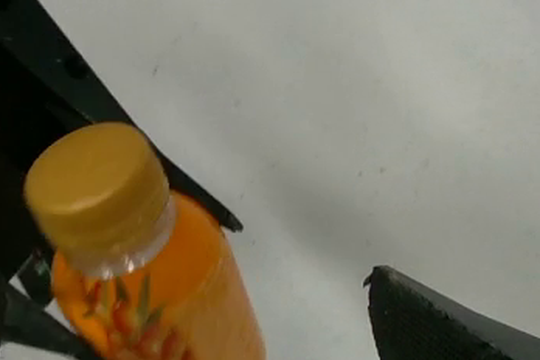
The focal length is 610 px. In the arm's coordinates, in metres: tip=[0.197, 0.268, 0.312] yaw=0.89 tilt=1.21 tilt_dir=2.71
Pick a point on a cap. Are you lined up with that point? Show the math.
Cap: pixel (96, 183)
Spot straight below the gripper: (445, 320)
Gap right in the picture ≈ -0.018 m
Gap up in the picture ≈ 0.021 m
Picture right, in the arm's axes = (cos(yaw), sin(yaw)) = (cos(0.89), sin(0.89)) = (0.629, 0.777)
Picture up, in the arm's axes = (-sin(yaw), cos(yaw)) = (-0.777, 0.629)
Move = gap right × picture right + gap up × picture up = -0.018 × (0.629, 0.777) + 0.021 × (-0.777, 0.629) = (-0.028, -0.001) m
New position = tip + move = (0.197, 0.268) + (-0.028, -0.001) = (0.169, 0.267) m
Length of the move = √((-0.028)² + (-0.001)²) = 0.028 m
Lined up (within 0.02 m)? 0.028 ≥ 0.02, so no
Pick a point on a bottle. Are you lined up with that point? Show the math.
Bottle: pixel (145, 276)
Spot straight below the gripper: (445, 320)
Gap right in the picture ≈ -0.021 m
Gap up in the picture ≈ 0.001 m
Picture right, in the arm's axes = (cos(yaw), sin(yaw)) = (cos(0.89), sin(0.89)) = (0.629, 0.777)
Picture up, in the arm's axes = (-sin(yaw), cos(yaw)) = (-0.777, 0.629)
Move = gap right × picture right + gap up × picture up = -0.021 × (0.629, 0.777) + 0.001 × (-0.777, 0.629) = (-0.014, -0.016) m
New position = tip + move = (0.197, 0.268) + (-0.014, -0.016) = (0.183, 0.252) m
Length of the move = √((-0.014)² + (-0.016)²) = 0.021 m
Lined up (within 0.02 m)? 0.021 ≥ 0.02, so no
